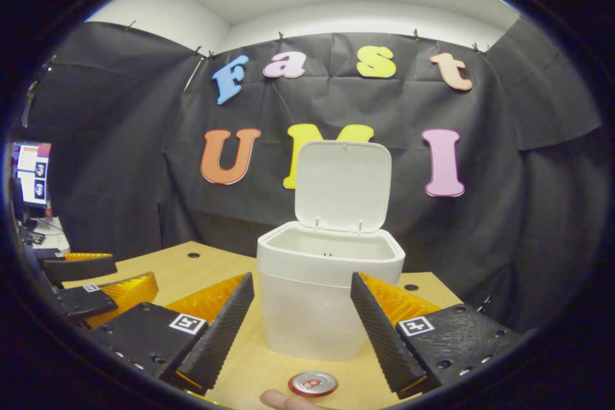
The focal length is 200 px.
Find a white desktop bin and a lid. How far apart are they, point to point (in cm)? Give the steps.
White desktop bin: pixel (334, 244), depth ≈ 39.5 cm
Lid: pixel (345, 168), depth ≈ 40.2 cm
Offset across the image ≈ 17.5 cm
Depth offset = 40.2 − 39.5 = 0.7 cm
Total distance = √(offset across the image² + depth offset²) = √(17.5² + 0.7²) = 17.5 cm
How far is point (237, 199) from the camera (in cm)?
85.6
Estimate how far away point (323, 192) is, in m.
0.420
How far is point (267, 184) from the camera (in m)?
0.836
